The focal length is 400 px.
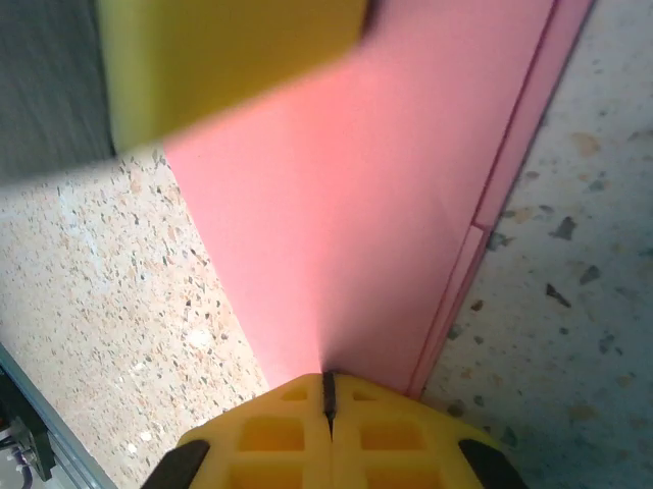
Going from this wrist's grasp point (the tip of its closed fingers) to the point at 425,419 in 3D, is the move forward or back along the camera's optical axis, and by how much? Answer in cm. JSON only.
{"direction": "back", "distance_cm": 2.4}

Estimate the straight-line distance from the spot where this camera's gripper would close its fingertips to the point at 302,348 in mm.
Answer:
13

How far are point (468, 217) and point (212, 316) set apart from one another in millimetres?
82

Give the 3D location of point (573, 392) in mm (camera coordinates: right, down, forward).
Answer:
(38, 22, 61)

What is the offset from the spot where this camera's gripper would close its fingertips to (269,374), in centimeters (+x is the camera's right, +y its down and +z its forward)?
(-1.7, -0.1, 1.5)

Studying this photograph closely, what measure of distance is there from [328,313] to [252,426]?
0.027m

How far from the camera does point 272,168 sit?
8.4cm

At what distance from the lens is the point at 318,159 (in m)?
0.076

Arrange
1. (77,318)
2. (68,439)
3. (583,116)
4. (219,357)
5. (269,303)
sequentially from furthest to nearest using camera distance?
(68,439)
(77,318)
(219,357)
(269,303)
(583,116)

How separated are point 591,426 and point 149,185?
0.388ft

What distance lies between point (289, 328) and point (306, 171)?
0.128ft

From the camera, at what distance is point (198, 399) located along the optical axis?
139mm

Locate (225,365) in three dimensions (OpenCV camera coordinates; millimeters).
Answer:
(-31, 35, 121)

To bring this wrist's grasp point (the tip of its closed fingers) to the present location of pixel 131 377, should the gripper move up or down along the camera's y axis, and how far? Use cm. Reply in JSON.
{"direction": "down", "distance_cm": 2.1}

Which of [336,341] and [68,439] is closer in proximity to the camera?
[336,341]

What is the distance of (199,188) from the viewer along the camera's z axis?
10.2 centimetres

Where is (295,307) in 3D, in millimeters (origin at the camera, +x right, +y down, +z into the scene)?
(-8, 14, 93)

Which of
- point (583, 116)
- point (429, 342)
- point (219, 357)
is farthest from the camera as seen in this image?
point (219, 357)

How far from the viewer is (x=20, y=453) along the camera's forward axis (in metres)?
0.385

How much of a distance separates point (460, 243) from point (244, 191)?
0.166 ft

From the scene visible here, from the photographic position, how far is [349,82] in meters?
0.067

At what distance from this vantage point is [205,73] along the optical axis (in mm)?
43

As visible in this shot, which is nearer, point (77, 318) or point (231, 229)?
point (231, 229)

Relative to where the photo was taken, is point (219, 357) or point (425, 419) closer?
point (425, 419)

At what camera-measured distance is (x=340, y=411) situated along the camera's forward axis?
72 mm

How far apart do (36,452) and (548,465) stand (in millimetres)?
407

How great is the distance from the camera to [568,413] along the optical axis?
6.2 centimetres
